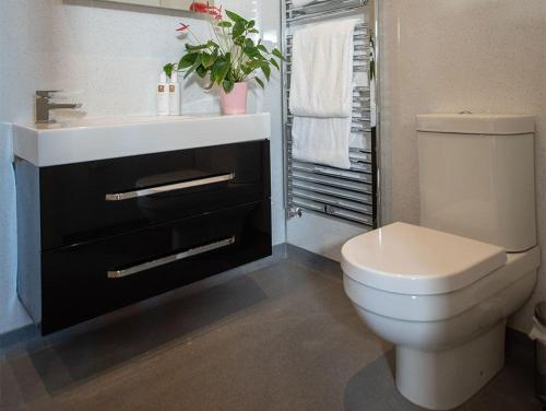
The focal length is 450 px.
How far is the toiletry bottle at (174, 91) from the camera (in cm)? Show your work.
Edges: (174, 71), (175, 115)
Real span ≈ 17.7 cm
Span in pixels = √((175 − 174)² + (115 − 71)²) = 44 px
Distance = focal length × real span / span in pixels = 450 × 17.7 / 44 = 181.0 cm
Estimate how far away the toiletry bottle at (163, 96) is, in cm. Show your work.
Edges: (163, 71), (163, 115)
Real span ≈ 17.6 cm
Span in pixels = 115 − 71 = 44 px
Distance = focal length × real span / span in pixels = 450 × 17.6 / 44 = 180.0 cm
